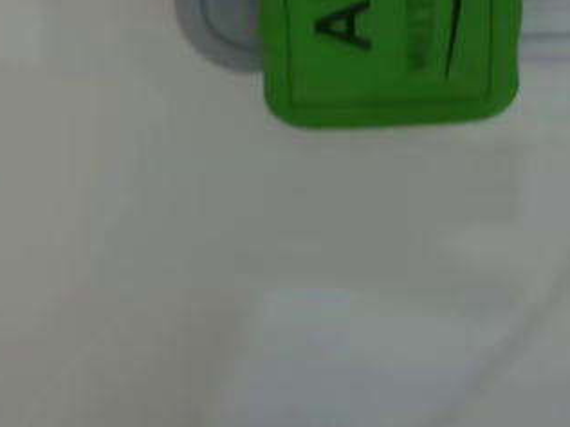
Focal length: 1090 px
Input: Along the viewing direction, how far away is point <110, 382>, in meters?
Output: roughly 0.323 meters
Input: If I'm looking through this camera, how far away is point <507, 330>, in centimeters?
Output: roughly 30.9 centimeters
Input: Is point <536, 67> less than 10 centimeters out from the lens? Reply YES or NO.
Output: NO
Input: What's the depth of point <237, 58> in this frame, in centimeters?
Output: roughly 26.8 centimeters
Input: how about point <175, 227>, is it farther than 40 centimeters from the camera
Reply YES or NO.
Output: NO
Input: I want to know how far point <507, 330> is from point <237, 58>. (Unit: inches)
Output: roughly 4.3 inches
